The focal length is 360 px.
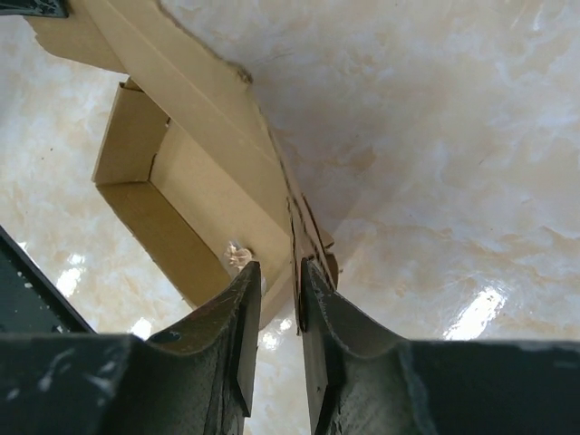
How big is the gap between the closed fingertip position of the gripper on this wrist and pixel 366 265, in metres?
0.128

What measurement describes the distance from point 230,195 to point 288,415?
0.180 m

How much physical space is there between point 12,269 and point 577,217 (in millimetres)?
518

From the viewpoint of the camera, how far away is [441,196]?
246mm

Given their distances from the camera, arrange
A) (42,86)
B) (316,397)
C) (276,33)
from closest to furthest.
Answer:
(316,397) → (276,33) → (42,86)

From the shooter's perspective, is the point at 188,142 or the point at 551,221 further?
the point at 188,142

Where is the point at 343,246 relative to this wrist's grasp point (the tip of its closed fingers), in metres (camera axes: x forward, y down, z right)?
(0.118, 0.000, 0.044)

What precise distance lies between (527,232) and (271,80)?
21.9cm

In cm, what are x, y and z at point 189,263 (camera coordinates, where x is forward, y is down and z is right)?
(28.1, 3.4, -7.9)

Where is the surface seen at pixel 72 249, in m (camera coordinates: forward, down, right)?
(0.362, 0.030, -0.223)

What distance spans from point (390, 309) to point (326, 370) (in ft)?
0.666

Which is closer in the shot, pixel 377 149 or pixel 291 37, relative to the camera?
pixel 377 149

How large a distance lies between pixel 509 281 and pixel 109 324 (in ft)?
1.128

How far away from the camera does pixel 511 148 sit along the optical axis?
23.2cm

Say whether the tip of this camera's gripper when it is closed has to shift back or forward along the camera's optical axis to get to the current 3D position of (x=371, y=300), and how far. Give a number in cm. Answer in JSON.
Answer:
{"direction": "forward", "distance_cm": 11.0}

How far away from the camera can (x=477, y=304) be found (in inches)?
9.29

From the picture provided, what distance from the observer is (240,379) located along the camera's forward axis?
0.082 metres

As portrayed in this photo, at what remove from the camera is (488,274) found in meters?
0.234

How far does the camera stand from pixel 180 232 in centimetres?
30.0

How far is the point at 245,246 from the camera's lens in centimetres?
28.7

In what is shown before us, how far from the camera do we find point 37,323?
0.371m

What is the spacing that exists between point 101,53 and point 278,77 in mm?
130

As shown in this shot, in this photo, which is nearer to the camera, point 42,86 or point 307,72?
point 307,72

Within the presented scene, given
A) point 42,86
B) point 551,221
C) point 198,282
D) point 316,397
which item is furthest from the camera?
point 42,86

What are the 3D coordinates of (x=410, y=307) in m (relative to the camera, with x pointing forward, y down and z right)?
(0.250, 0.062, 0.086)

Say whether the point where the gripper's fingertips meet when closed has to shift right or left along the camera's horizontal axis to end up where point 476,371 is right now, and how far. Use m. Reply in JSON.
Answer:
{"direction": "right", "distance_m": 0.021}

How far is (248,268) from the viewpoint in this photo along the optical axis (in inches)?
5.21
